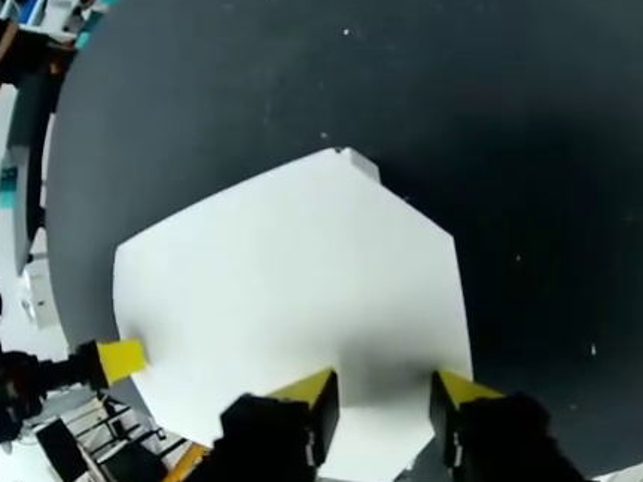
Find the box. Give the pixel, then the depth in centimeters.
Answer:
(286, 274), 12.9 centimeters

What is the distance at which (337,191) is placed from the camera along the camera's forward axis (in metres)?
0.117

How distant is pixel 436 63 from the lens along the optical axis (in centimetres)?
13.3

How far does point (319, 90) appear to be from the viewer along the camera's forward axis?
0.541ft

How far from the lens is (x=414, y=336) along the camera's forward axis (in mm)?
106

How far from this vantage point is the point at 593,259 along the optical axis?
103 millimetres

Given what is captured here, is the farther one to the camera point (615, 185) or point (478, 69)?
point (478, 69)

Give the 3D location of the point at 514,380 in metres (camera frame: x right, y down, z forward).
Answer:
(0.094, 0.071, 0.124)

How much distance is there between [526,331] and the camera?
4.74 inches

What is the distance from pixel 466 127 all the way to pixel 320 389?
128 mm

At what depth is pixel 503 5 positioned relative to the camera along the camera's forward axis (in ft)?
0.365

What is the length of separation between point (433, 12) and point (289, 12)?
0.099 meters

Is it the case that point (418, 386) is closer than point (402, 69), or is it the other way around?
point (418, 386)

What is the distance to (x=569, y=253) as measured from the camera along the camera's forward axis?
0.359ft

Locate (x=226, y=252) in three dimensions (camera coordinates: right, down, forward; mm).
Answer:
(-46, 5, 146)

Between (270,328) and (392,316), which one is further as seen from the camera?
(270,328)

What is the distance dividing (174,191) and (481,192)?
21.8 cm

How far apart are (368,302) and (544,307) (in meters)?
0.086
